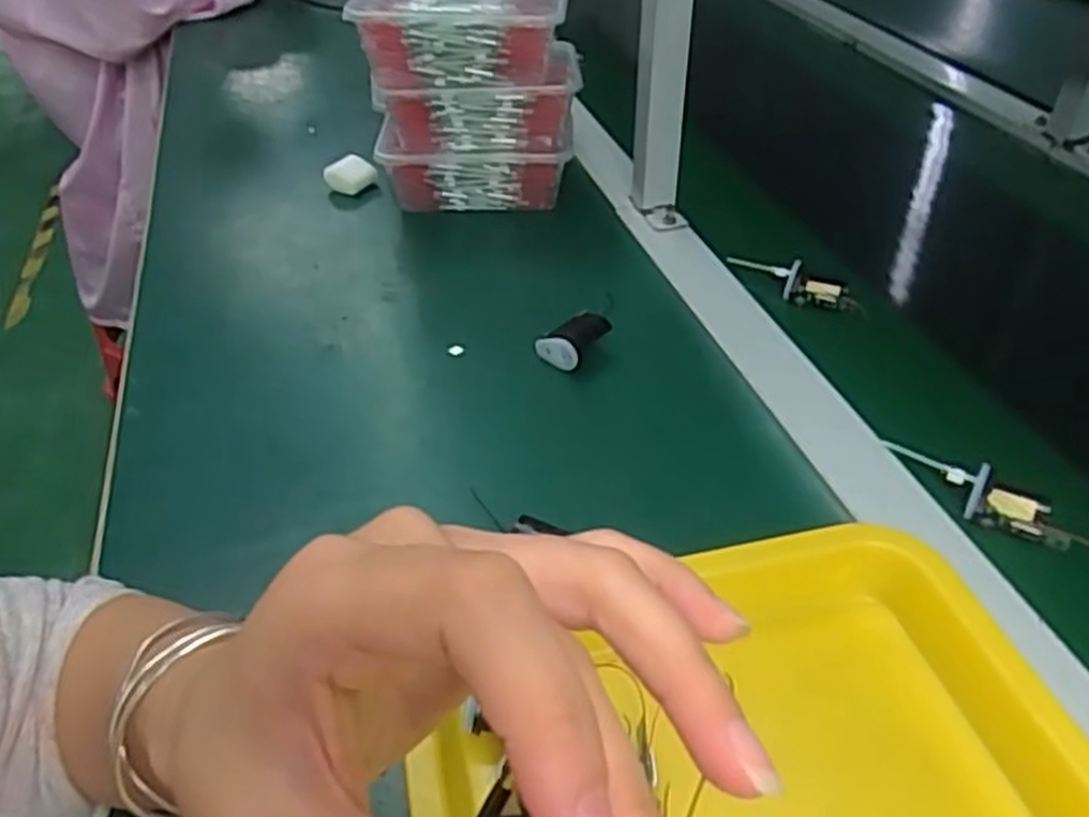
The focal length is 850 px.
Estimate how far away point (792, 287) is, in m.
0.641
